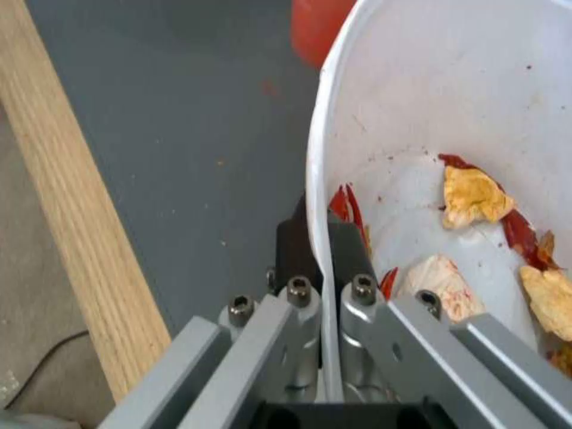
Need to know the nearer one: pixel 522,373 or the white bowl at 453,118.

Pixel 522,373

Can you tell how far pixel 300,304 is from the camera? (in m) Round it.

0.09 metres

Can you tell how far pixel 167,173 is from the camera? (in m) Round it.

0.20 metres

Pixel 304,279 and pixel 467,198: which of them is farther from the lens?

Pixel 467,198

